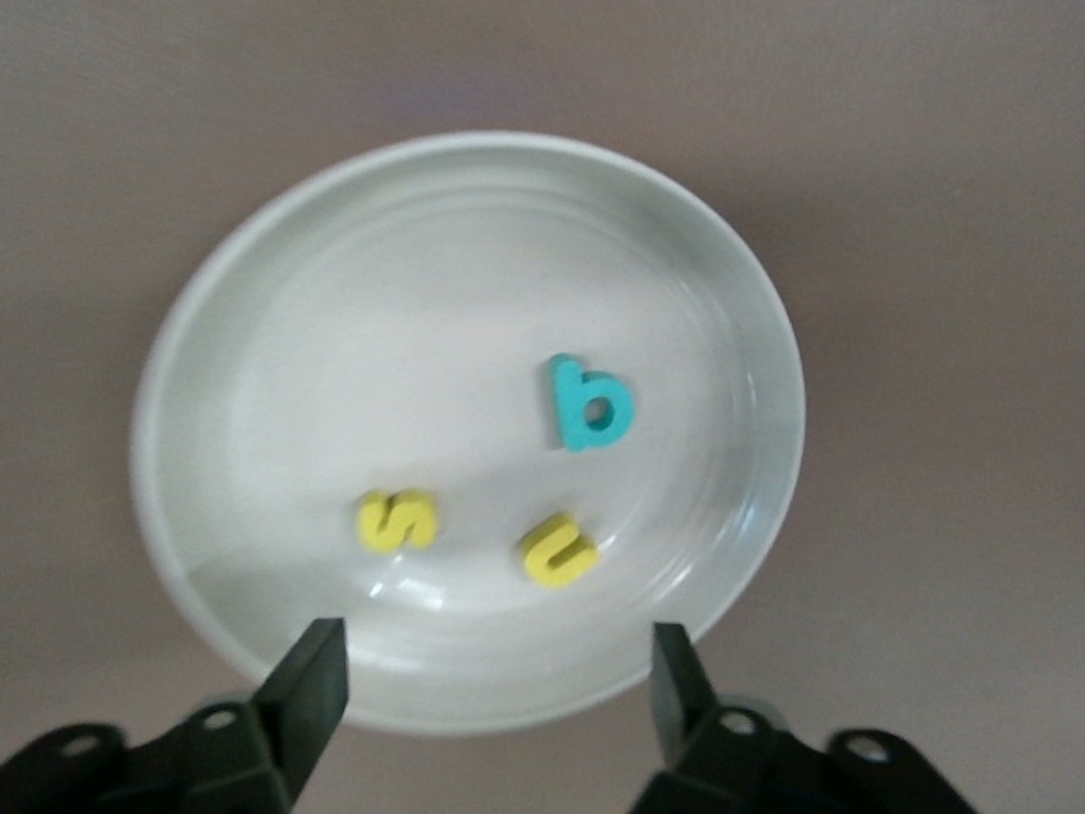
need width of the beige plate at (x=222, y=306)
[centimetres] The physical width of the beige plate at (x=222, y=306) comes out to 20.1 cm.
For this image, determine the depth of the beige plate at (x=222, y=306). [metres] The estimated depth of the beige plate at (x=222, y=306) from the camera is 0.173 m.
